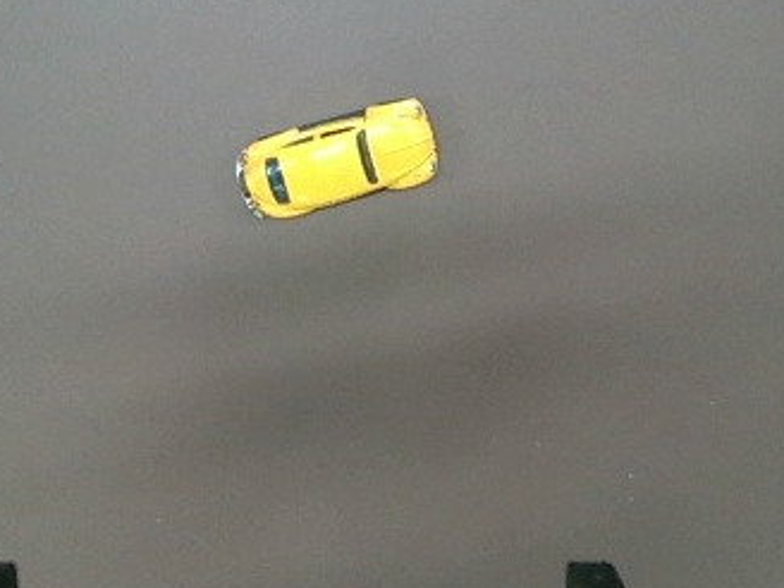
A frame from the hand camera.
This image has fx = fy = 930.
Q: Find the true width of the car. (Unit: centimetres)
A: 4.3 centimetres
Q: The car length in centimetres?
A: 10.8 centimetres
